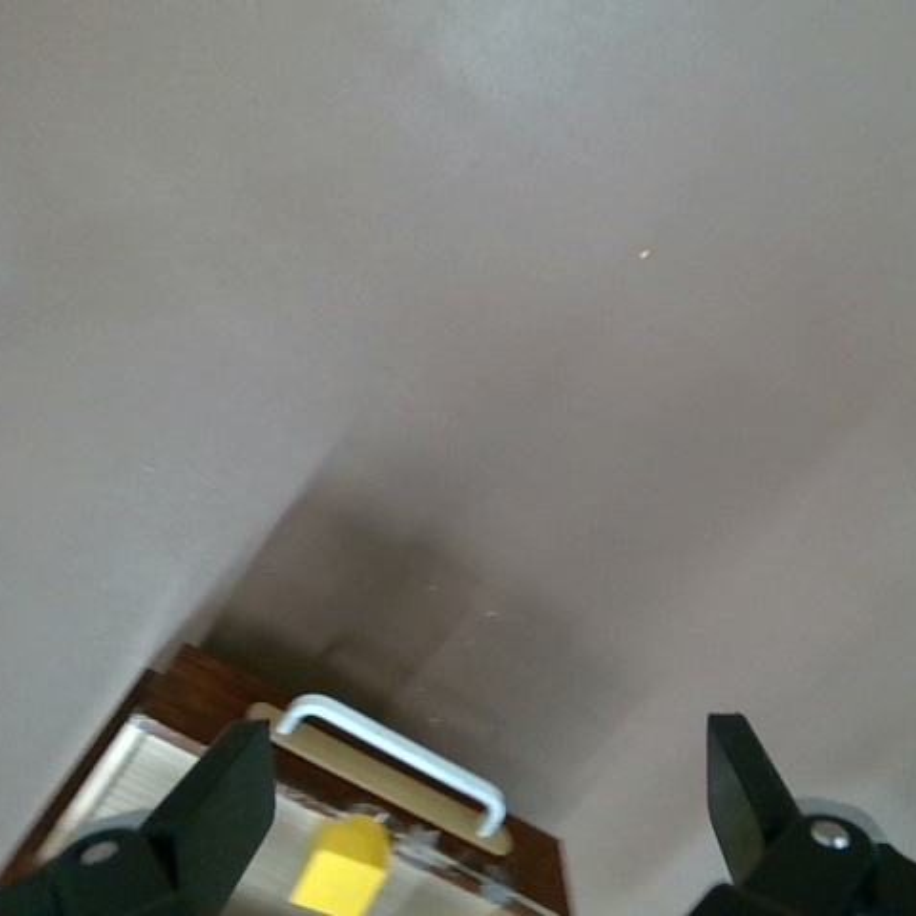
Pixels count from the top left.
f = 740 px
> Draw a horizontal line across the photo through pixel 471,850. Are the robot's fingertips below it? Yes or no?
No.
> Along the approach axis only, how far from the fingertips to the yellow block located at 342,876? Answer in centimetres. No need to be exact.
About 30cm.
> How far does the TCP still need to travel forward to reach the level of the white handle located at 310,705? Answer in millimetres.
About 297mm.
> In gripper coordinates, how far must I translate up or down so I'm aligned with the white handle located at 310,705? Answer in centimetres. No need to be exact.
Down by 13cm.
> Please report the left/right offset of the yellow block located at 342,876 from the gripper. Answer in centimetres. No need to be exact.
Left by 12cm.
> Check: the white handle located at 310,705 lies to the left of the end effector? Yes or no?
Yes.
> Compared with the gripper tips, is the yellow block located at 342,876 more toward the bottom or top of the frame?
Bottom.
